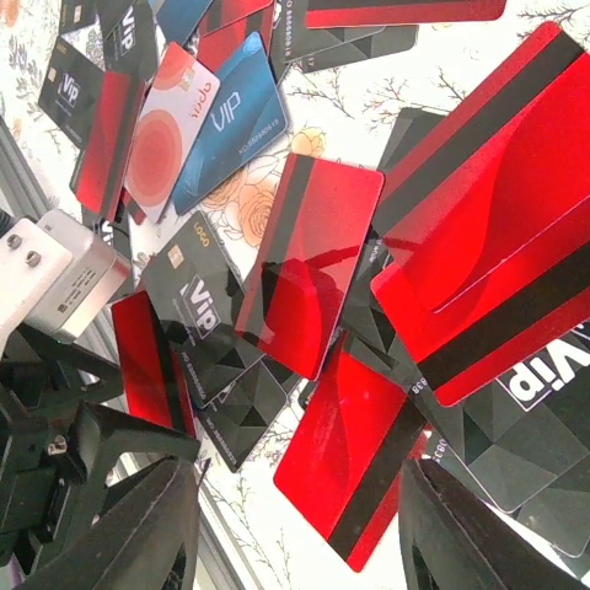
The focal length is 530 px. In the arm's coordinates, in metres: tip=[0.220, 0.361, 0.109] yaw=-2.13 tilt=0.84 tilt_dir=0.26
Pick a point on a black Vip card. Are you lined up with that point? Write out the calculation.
Black Vip card: at (189, 279)
Going straight down, the gripper lands at: (498, 425)
Gap right in the image ≈ -0.156 m
Gap up in the image ≈ 0.061 m
Image right, in the arm's axes = (cos(yaw), sin(yaw)) = (cos(-2.13), sin(-2.13)) = (-0.531, -0.848)
Image up, in the arm's axes = (-sin(yaw), cos(yaw)) = (0.848, -0.531)
Move = gap right · image right + gap up · image up = -0.156 · (-0.531, -0.848) + 0.061 · (0.848, -0.531) = (0.135, 0.100) m
Target = tip + move = (0.220, 0.361) + (0.135, 0.100) = (0.355, 0.461) m
Distance to move = √(0.135² + 0.100²) = 0.168 m
Lined up (within 0.02 m)? 0.168 ≥ 0.02, so no
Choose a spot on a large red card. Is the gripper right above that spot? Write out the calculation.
Large red card: at (551, 128)
Going straight down, the gripper lands at: (498, 425)
Gap right in the image ≈ 0.021 m
Gap up in the image ≈ 0.091 m
Image right, in the arm's axes = (cos(yaw), sin(yaw)) = (cos(-2.13), sin(-2.13)) = (-0.531, -0.848)
Image up, in the arm's axes = (-sin(yaw), cos(yaw)) = (0.848, -0.531)
Move = gap right · image right + gap up · image up = 0.021 · (-0.531, -0.848) + 0.091 · (0.848, -0.531) = (0.066, -0.066) m
Target = tip + move = (0.220, 0.361) + (0.066, -0.066) = (0.286, 0.295) m
Distance to move = √(0.066² + (-0.066)²) = 0.093 m
Lined up (within 0.02 m)? 0.093 ≥ 0.02, so no
